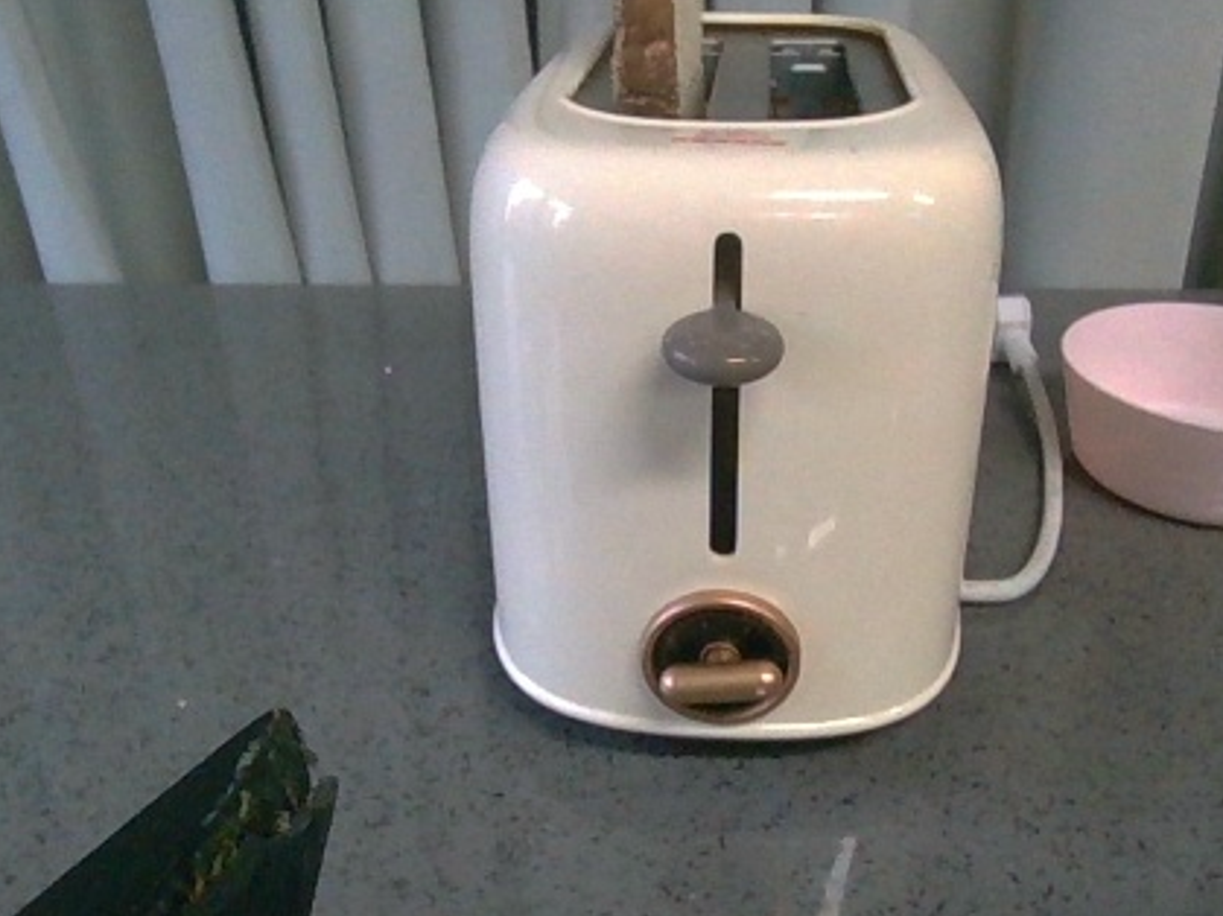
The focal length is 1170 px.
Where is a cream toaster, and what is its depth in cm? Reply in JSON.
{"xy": [734, 307], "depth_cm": 24.3}
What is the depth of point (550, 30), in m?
0.566
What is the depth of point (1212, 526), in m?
0.415
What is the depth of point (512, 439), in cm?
27.3
